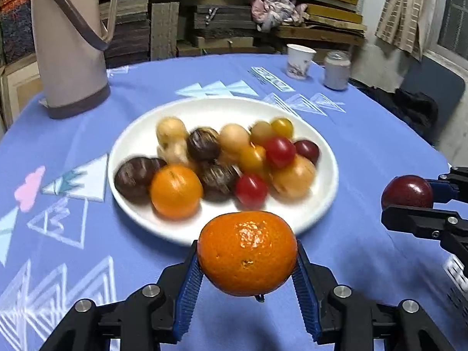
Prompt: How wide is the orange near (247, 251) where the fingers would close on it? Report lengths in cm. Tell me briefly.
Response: About 4.4 centimetres, judging by the image.

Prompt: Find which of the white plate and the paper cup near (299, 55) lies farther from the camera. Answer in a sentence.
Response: The paper cup is the more distant one.

